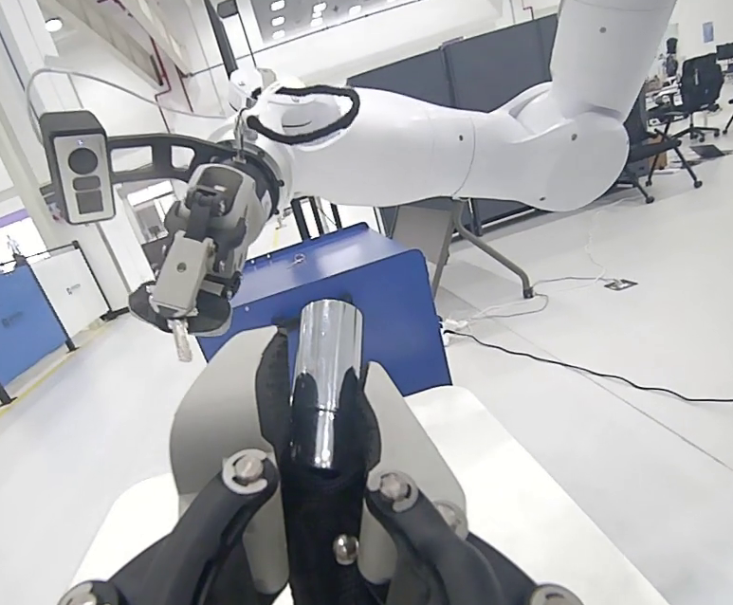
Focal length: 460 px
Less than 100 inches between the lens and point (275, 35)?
nope
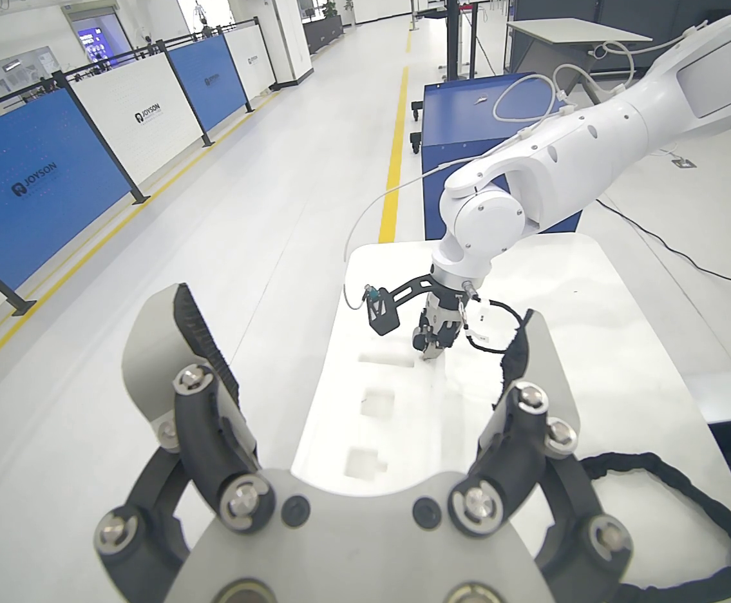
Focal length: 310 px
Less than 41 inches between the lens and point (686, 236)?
nope
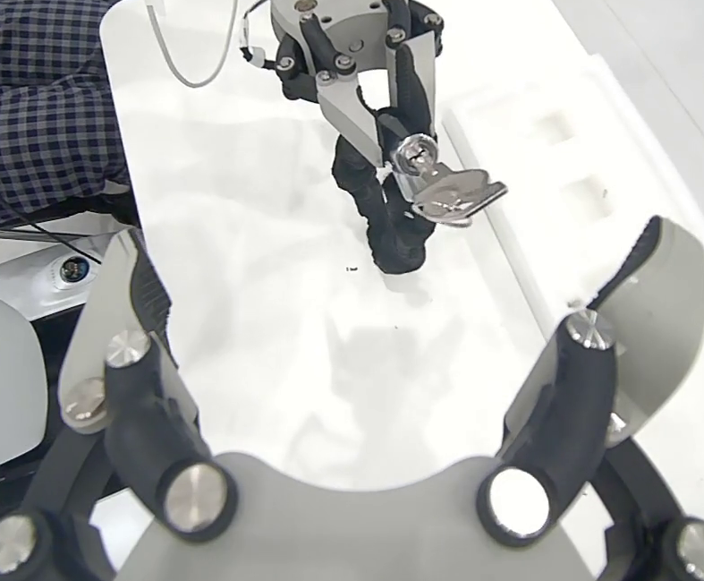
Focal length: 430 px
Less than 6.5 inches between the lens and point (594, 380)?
yep
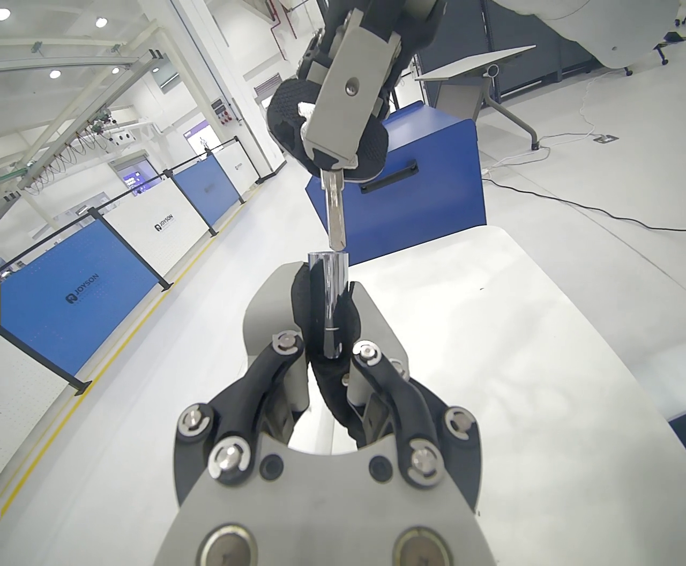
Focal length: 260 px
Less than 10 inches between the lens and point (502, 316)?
nope
